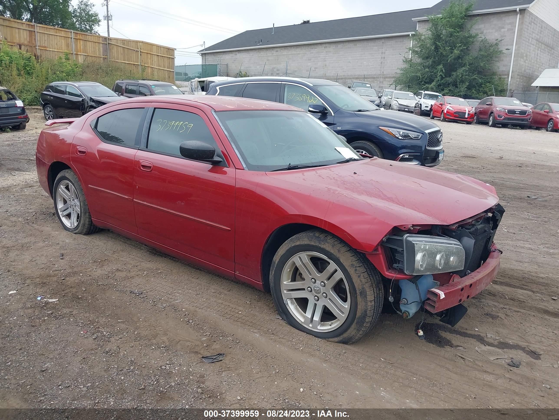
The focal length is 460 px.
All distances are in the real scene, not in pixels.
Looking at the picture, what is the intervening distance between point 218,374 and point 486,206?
229 cm

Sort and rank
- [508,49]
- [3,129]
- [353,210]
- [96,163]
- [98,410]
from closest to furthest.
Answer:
[98,410] < [353,210] < [96,163] < [3,129] < [508,49]

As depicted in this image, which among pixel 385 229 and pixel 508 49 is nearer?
pixel 385 229

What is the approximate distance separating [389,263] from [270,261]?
3.31 ft

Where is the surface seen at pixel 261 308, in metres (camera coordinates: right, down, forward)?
(-0.15, 0.82, 3.79)

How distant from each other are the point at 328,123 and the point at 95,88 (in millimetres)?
12364

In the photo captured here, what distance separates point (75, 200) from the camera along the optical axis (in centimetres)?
525

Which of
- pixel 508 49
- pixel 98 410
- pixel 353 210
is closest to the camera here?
pixel 98 410

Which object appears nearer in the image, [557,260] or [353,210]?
[353,210]

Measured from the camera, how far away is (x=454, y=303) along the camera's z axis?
3.02 metres

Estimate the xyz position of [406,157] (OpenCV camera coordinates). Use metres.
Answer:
(2.23, -0.91, 7.98)

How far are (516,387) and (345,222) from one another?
1.48 metres

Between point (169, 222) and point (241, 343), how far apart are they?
1384 millimetres

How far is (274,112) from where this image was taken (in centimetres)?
441

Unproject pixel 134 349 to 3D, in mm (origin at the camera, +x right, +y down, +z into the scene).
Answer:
(-999, 958, 3131)

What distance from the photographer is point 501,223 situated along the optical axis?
20.5 ft

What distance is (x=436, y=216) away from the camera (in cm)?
304

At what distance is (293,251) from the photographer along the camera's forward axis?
328 centimetres

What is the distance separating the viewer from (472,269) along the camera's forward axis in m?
3.46

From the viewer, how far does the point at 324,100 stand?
8703 millimetres

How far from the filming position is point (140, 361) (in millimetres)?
2996

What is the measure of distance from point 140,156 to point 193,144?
91 cm

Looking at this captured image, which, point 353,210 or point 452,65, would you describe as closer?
point 353,210
